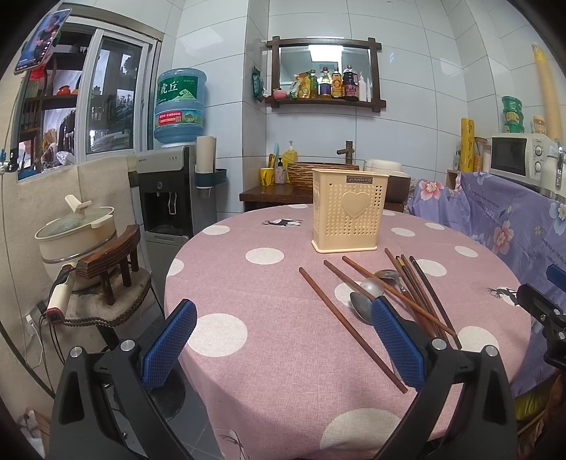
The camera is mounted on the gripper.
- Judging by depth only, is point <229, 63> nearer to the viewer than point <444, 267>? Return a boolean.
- false
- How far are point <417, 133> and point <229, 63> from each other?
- 121.8 centimeters
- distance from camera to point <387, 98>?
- 106.9 centimeters
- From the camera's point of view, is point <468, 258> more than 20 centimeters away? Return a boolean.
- true
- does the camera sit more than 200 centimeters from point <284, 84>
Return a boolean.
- false
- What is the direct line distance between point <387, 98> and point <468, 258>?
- 120.4 centimeters
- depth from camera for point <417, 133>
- 110.4 centimeters
